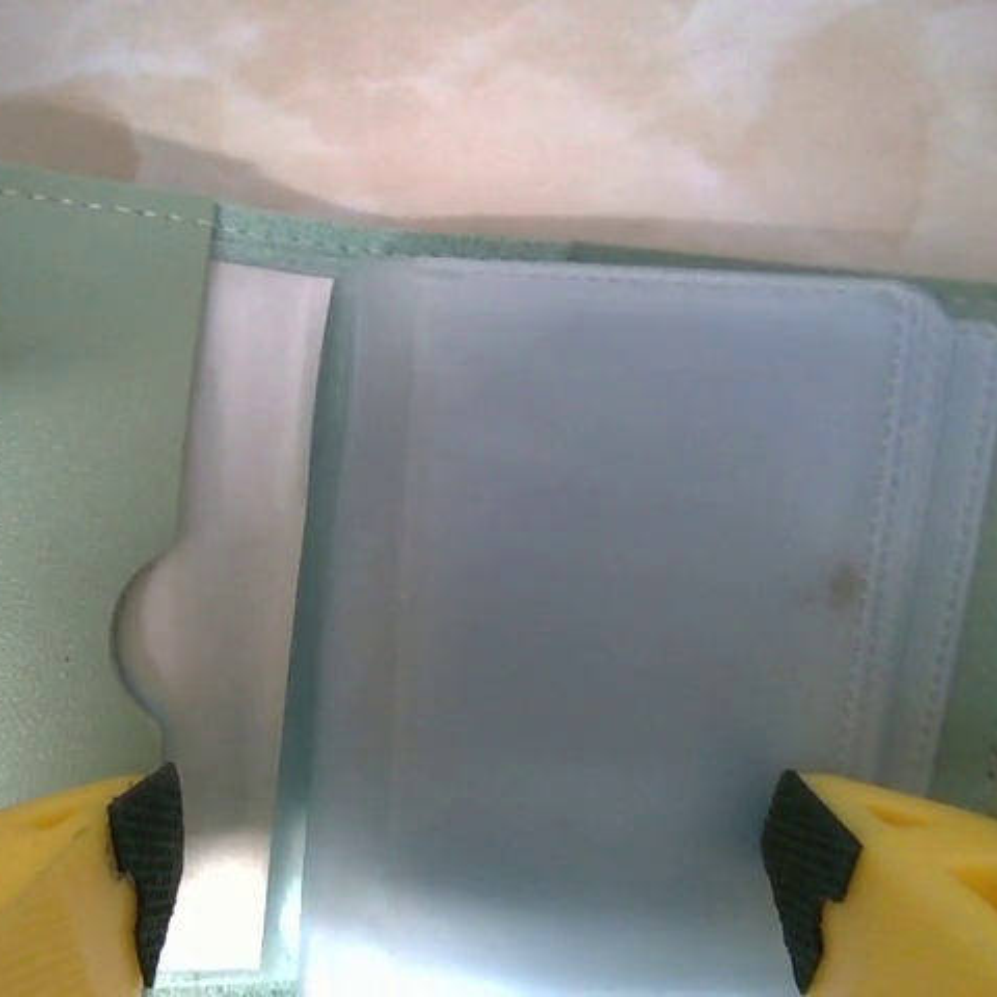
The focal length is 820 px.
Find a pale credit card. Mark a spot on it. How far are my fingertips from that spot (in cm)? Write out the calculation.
Where the fingertips would meet: pixel (473, 816), depth ≈ 9.3 cm
Pale credit card: pixel (262, 522), depth ≈ 10.8 cm
Ahead = object depth - fingertip depth = 10.8 - 9.3 = 1.5 cm
Right of the fingertips ≈ -2.8 cm
Down from the fingertips ≈ -3.3 cm
Total distance = sqrt(ahead^2 + right^2 + down^2) = sqrt(1.5^2 + (-2.8)^2 + (-3.3)^2) = 4.6 cm
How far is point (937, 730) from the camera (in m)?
0.096
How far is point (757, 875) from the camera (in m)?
0.096
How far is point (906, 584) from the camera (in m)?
0.093
